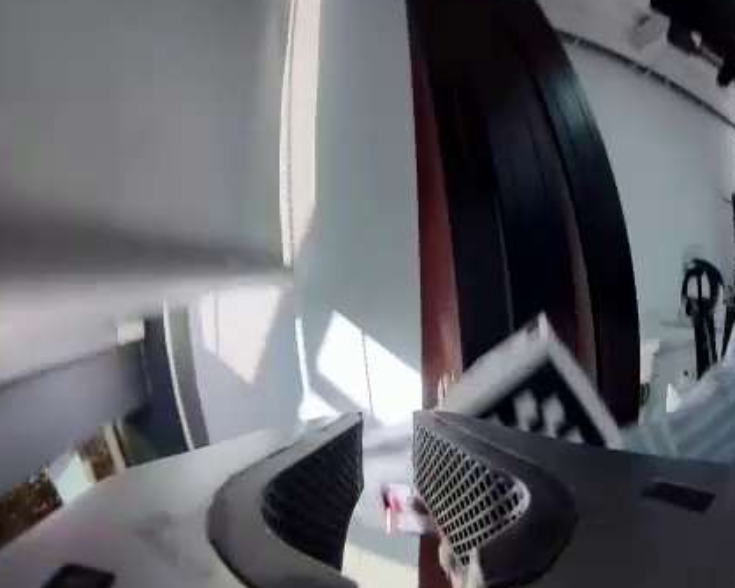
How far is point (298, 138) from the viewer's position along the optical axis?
24.4 cm

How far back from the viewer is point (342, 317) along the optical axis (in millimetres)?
260

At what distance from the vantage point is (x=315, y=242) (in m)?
0.254

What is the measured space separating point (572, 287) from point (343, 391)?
44.1 cm

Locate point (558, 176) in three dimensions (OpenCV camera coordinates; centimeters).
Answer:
(35.5, -21.8, 40.2)

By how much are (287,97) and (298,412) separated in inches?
13.31

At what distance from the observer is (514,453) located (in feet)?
0.199

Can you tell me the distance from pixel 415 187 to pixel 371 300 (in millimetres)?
120

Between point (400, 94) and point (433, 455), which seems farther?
point (400, 94)

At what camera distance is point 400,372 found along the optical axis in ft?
0.864

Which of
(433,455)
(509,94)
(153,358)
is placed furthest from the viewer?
(509,94)

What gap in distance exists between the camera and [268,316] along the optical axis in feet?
0.862

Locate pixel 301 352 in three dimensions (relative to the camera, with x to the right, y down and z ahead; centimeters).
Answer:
(-6.7, 6.0, 26.5)

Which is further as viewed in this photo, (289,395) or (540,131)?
(540,131)

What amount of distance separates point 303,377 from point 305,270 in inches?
4.35

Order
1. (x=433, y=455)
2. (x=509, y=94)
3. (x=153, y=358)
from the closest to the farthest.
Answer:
(x=433, y=455)
(x=153, y=358)
(x=509, y=94)

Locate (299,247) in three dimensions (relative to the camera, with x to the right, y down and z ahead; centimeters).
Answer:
(-6.7, -4.6, 25.5)

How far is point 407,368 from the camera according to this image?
263mm

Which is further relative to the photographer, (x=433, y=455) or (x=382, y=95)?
(x=382, y=95)

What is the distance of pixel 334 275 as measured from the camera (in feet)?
0.843

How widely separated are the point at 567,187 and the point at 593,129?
166mm

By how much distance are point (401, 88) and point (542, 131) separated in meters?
0.348

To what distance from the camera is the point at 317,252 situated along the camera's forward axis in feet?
0.838
